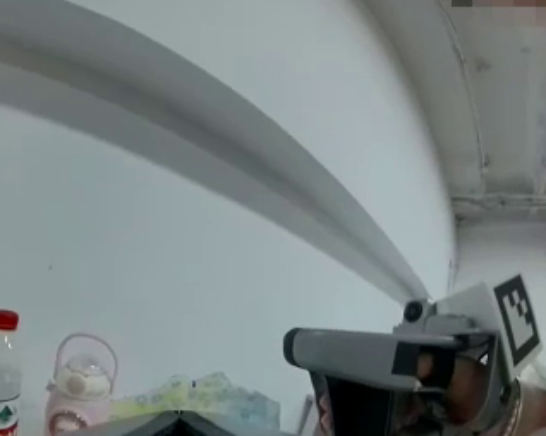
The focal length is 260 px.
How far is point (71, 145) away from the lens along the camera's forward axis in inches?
16.31

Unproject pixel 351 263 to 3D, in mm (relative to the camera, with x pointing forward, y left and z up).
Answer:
(1243, -365, -198)

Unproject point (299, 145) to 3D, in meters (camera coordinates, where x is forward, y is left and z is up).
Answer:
(0.707, -0.071, 0.186)

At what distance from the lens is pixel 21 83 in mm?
348

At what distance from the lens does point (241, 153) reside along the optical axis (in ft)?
2.494

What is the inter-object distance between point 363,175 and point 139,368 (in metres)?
0.956

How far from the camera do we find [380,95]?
136.8cm

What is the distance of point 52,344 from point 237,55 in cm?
72.5

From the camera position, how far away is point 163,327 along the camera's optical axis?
1.679 ft

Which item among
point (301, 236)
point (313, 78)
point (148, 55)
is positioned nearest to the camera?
point (148, 55)

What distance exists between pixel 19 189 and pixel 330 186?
82.6 cm

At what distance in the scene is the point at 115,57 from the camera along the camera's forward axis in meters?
0.442

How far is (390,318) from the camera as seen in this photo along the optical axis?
1.735 m

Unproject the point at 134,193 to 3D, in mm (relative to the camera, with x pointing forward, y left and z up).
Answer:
(505, 283, 65)

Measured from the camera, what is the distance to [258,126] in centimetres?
65.4

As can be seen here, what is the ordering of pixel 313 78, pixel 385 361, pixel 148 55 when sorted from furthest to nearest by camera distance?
pixel 313 78, pixel 148 55, pixel 385 361

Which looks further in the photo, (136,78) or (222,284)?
(222,284)

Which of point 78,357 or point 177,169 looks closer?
point 78,357

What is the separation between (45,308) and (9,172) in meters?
0.268

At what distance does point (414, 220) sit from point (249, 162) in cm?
128.4

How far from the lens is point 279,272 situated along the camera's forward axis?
0.834m

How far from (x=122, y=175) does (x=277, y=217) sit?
48.9 centimetres
